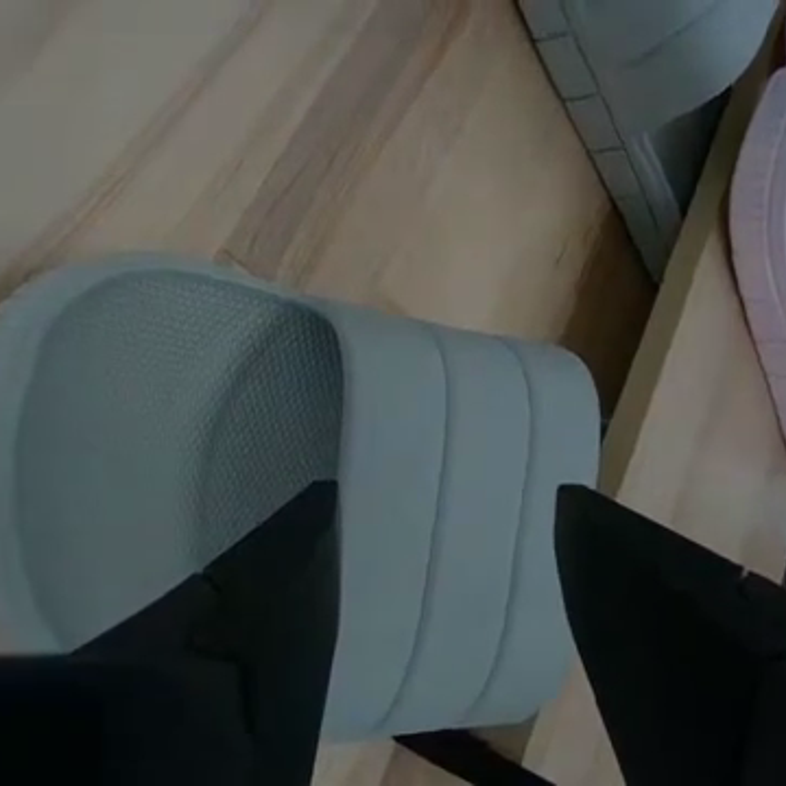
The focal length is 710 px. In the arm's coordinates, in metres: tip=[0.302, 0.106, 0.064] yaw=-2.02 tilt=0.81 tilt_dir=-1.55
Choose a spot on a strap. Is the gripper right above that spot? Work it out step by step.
Strap: at (437, 514)
Going straight down, the gripper lands at: (252, 487)
Gap right in the picture ≈ 0.027 m
Gap up in the picture ≈ -0.005 m
Picture right, in the arm's axes = (cos(yaw), sin(yaw)) = (cos(-2.02), sin(-2.02)) = (-0.434, -0.901)
Picture up, in the arm's axes = (-sin(yaw), cos(yaw)) = (0.901, -0.434)
Move = gap right × picture right + gap up × picture up = 0.027 × (-0.434, -0.901) + (-0.005) × (0.901, -0.434) = (-0.016, -0.022) m
New position = tip + move = (0.302, 0.106) + (-0.016, -0.022) = (0.286, 0.084) m
Distance to move = √((-0.016)² + (-0.022)²) = 0.027 m
Lined up (within 0.02 m)? 0.027 ≥ 0.02, so no
